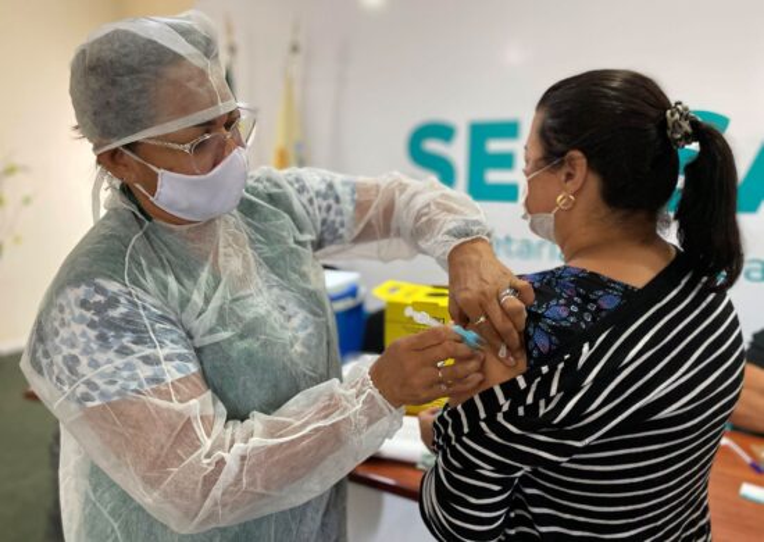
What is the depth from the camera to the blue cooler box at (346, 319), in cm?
192.6
